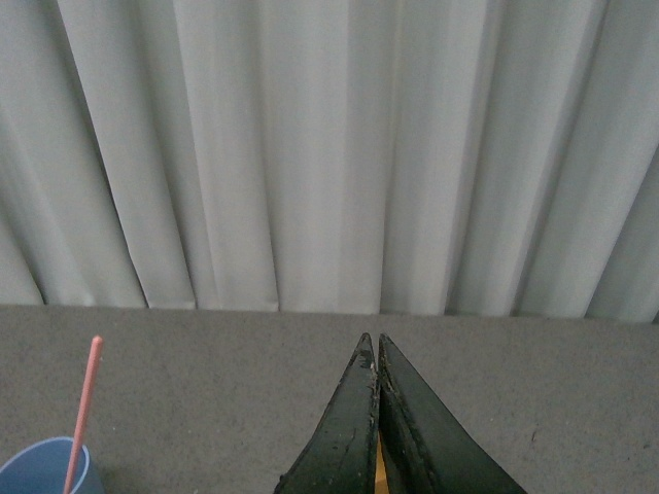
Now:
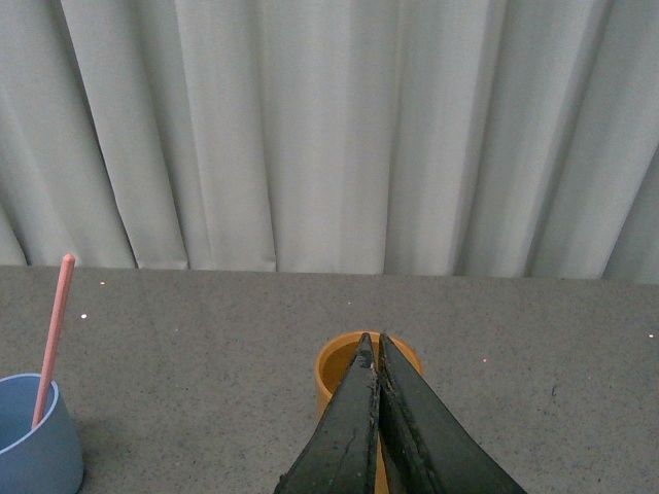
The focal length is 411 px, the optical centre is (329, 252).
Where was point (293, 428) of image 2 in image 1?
hidden
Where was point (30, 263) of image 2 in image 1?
[46, 303]
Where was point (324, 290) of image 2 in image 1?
[324, 332]
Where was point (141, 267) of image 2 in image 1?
[151, 306]
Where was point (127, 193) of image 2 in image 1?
[139, 244]
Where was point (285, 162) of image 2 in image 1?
[287, 213]
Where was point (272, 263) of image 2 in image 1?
[275, 303]
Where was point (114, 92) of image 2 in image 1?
[128, 157]
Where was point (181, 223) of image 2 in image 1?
[189, 267]
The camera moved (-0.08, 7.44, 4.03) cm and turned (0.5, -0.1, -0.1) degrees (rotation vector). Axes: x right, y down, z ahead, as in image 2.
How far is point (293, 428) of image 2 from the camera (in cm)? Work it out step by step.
In image 1: hidden, so can't triangulate
Depth: about 40.8 cm
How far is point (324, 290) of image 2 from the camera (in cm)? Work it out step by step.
In image 1: (324, 332)
Lens distortion: small
With the camera's turn undone = (324, 332) rotated by (-0.5, 0.1, 0.1) degrees = (325, 336)
Disparity in y = 336 - 290 = 46 px
Pixels from centre = 336 - 252 = 84 px
Depth = (focal length * move down - pixels from centre * move ahead) / disparity = (411 * 7.44 - 84 * 4.03) / 46 = (3057.84 - 338.52) / 46 = 2719.32 / 46 = 59.1 cm
